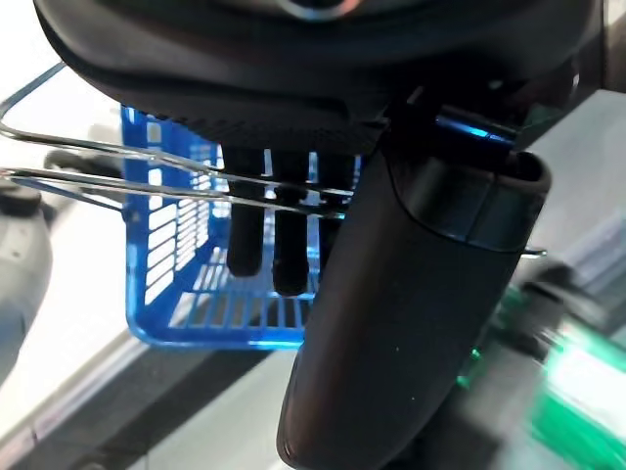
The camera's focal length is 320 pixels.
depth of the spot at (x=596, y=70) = 0.75 metres.
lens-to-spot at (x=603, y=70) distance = 0.74 metres.
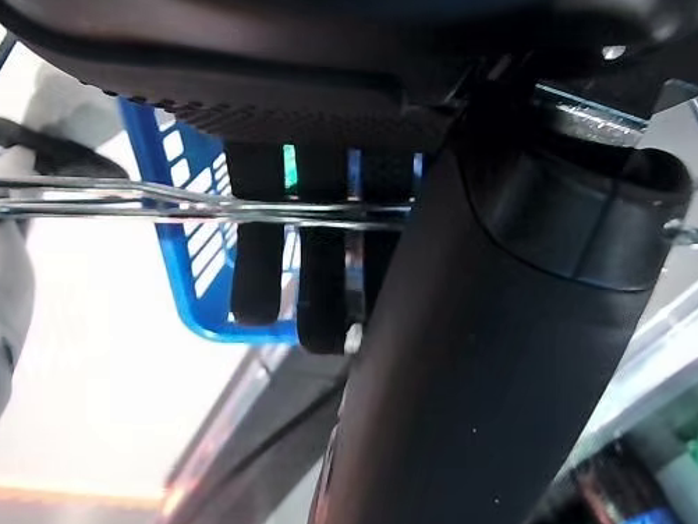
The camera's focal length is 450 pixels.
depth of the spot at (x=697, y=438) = 0.54 metres.
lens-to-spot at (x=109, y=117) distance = 0.70 metres.
